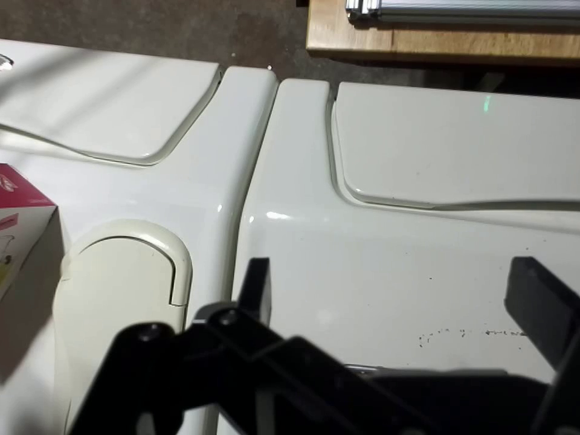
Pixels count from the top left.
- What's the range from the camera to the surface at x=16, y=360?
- 47.8 centimeters
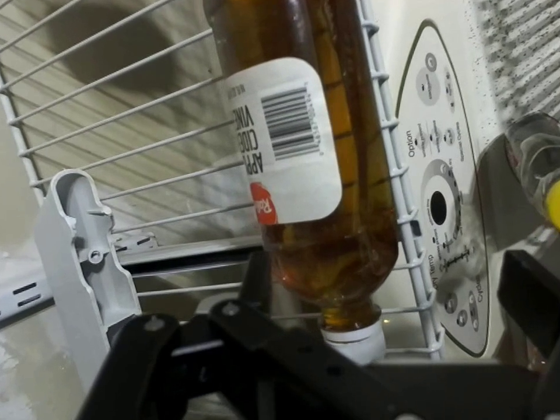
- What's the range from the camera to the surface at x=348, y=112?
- 17.3 centimeters
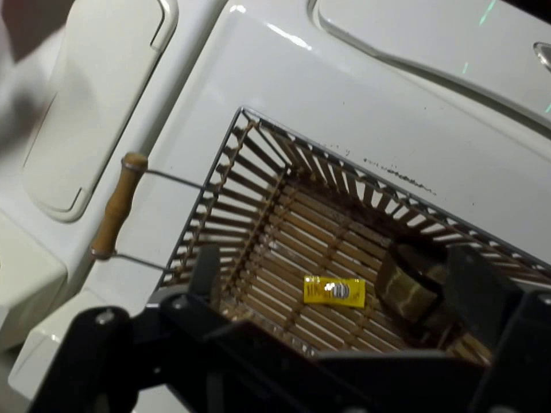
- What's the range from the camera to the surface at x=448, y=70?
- 45.7 centimeters
